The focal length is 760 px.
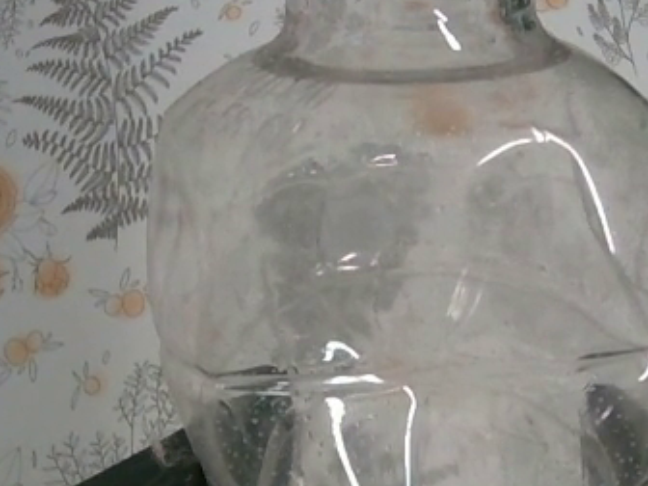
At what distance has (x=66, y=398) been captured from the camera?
0.373 m

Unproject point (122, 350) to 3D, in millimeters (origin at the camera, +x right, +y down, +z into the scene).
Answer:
(-95, 51, 373)

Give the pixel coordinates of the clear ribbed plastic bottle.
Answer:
[423,415]

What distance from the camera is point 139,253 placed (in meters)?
0.383

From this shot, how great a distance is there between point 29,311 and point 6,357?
0.024 meters

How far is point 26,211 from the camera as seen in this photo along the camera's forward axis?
40.1 centimetres

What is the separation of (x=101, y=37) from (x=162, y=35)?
3.3cm

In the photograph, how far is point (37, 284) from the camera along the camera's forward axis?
390 mm

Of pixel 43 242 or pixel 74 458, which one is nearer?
pixel 74 458

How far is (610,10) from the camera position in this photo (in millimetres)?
367

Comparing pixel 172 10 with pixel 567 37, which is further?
pixel 172 10

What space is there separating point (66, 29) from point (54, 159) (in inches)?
2.78

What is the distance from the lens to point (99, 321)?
1.243ft

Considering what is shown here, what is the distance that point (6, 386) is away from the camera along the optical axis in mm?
380

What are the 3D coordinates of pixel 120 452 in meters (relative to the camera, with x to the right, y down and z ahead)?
(-0.094, 0.098, 0.361)

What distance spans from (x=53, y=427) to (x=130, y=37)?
199 millimetres

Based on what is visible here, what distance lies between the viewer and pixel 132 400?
36.6 cm
